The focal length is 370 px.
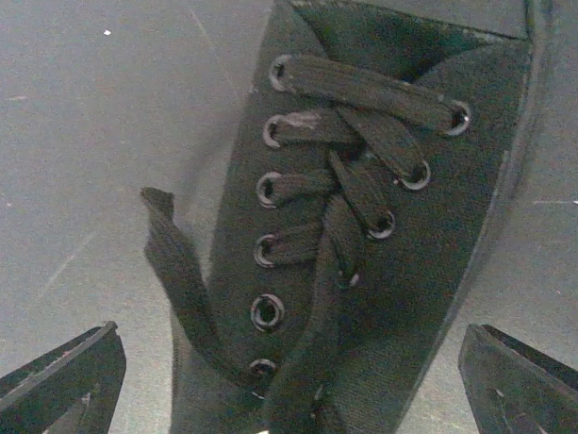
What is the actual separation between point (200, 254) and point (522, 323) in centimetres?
12.6

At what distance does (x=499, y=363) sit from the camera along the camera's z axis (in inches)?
3.08

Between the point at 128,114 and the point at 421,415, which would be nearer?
the point at 421,415

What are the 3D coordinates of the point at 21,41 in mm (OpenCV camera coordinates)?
(-136, -89, 182)

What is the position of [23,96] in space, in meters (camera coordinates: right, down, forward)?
(-0.136, -0.062, 0.184)

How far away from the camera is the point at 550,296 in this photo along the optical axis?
0.126 m

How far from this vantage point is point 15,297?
7.59 inches

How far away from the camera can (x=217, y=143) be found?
6.14 inches

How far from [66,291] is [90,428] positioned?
0.124 metres

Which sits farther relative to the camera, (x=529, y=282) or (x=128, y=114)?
(x=128, y=114)

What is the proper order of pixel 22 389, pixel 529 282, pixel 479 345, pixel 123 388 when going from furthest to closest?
pixel 123 388, pixel 529 282, pixel 479 345, pixel 22 389

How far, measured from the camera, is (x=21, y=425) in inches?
2.37

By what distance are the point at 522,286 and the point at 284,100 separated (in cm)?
10.3

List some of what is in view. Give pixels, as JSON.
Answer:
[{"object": "eyelets", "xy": [269, 190]}, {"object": "loose lace", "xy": [176, 262]}]

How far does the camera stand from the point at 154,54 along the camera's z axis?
0.162 meters

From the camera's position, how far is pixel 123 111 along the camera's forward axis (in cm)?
16.8

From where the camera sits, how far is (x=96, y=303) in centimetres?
17.8
